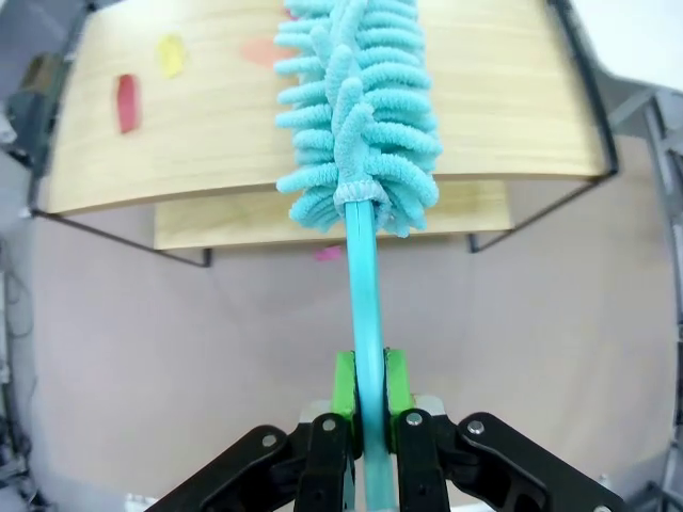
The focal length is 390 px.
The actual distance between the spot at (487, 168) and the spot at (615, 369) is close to 525 mm.
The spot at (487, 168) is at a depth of 215 mm.
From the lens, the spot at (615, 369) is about 513 mm away.
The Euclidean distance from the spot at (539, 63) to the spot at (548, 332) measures 430 mm.
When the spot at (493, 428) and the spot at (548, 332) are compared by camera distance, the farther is the spot at (548, 332).
